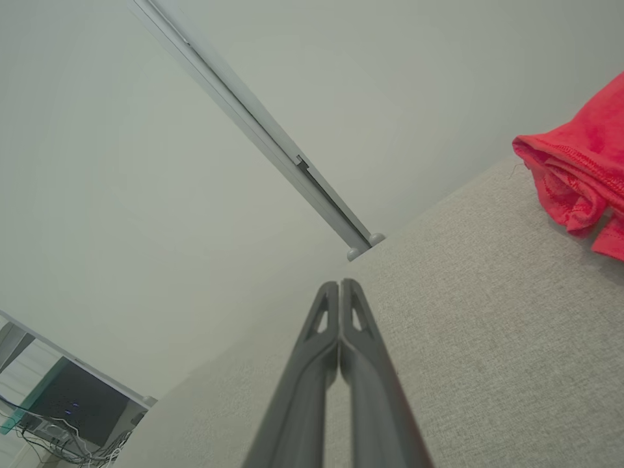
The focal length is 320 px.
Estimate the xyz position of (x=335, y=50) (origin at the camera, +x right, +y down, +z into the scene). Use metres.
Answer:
(0.045, -0.357, 0.650)

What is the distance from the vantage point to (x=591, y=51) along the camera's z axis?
0.598 meters

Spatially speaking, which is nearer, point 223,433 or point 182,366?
point 223,433

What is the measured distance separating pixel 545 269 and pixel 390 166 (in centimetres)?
54.4

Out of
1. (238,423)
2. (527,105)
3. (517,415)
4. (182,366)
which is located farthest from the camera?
(182,366)

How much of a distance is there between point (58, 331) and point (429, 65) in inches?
52.77

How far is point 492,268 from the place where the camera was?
0.267 meters

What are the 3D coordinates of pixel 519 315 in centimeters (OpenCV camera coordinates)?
(14.8, 5.8, 21.5)

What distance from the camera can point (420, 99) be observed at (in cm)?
67.3

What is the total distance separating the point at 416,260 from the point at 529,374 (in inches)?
7.26

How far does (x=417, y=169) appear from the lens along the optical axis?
0.740 meters

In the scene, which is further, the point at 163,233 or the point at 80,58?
the point at 163,233

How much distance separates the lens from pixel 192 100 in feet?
2.371

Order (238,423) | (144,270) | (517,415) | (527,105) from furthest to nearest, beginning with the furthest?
(144,270) → (527,105) → (238,423) → (517,415)

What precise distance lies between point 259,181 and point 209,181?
12.0cm

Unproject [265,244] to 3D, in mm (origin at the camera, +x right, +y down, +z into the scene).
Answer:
(-125, 29, 867)

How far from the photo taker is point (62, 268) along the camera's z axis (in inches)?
37.73

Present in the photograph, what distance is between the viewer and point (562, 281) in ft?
0.695

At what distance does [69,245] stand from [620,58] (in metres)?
1.372

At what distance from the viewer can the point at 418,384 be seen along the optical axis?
229 mm

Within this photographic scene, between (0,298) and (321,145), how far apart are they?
1.127 metres

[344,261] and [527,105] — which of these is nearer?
[527,105]

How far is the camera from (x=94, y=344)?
1.098 m
